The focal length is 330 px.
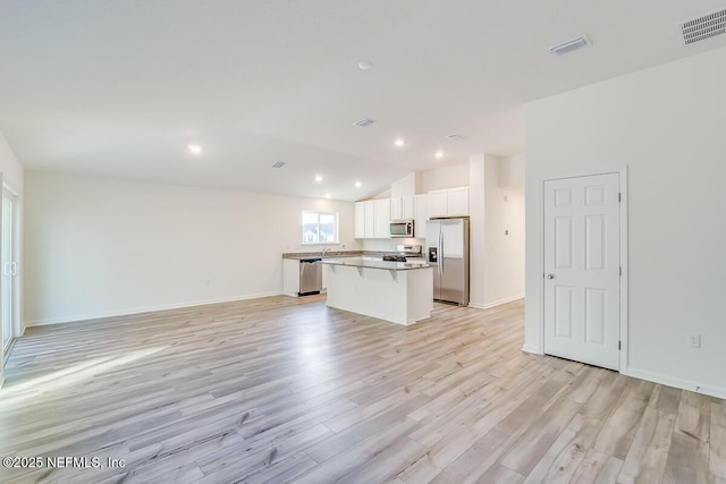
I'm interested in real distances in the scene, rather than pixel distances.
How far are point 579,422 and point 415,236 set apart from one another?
18.2 ft

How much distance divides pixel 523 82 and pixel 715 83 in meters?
1.55

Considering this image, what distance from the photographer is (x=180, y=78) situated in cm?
296

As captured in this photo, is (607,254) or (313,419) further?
(607,254)

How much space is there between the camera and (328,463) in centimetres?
205

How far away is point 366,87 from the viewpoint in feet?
11.7

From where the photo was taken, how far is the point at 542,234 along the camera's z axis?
12.9ft

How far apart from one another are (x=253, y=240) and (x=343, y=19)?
601 cm

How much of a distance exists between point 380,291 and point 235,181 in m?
3.85

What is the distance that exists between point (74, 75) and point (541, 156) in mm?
4616

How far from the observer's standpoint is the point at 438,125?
15.5 feet

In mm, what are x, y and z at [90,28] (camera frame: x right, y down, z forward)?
(-1783, -1394, 2180)

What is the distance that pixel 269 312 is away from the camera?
20.4ft

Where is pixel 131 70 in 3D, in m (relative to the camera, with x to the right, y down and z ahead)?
(-1.89, -1.40, 2.72)

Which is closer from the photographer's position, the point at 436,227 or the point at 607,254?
the point at 607,254

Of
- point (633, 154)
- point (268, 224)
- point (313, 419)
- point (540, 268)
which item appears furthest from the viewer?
point (268, 224)

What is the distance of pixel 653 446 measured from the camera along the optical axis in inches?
87.3

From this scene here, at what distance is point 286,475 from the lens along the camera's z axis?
6.35 feet

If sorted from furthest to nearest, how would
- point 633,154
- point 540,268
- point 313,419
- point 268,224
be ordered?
point 268,224, point 540,268, point 633,154, point 313,419

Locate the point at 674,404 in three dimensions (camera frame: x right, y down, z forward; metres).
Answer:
(2.58, 1.35, 2.77)

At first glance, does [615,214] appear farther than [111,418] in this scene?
Yes

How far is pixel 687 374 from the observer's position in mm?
3035

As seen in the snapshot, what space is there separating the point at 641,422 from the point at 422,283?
3.33 m
